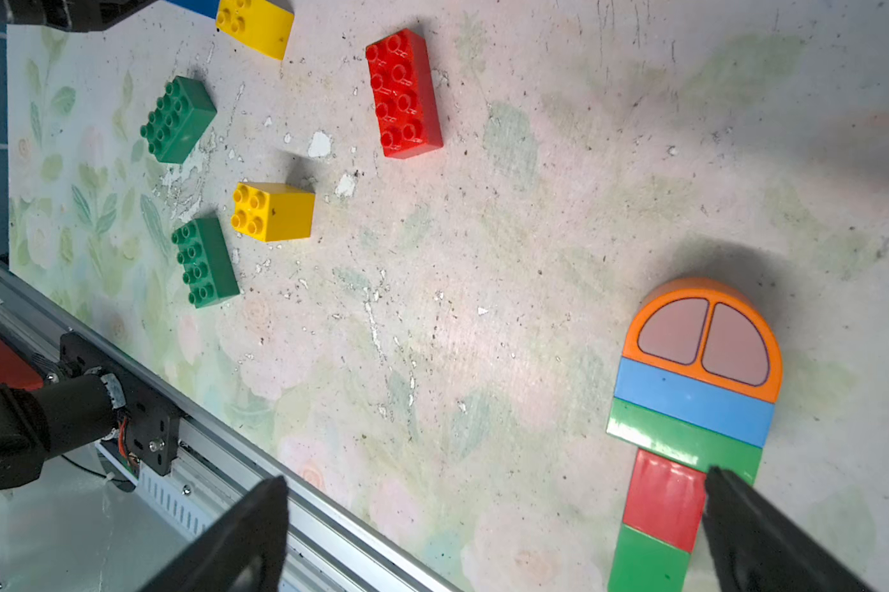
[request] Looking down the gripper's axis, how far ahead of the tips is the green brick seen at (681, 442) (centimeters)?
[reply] 7.6 cm or so.
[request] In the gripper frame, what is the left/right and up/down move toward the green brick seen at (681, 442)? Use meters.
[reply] Move 0.088 m right and 0.073 m down.
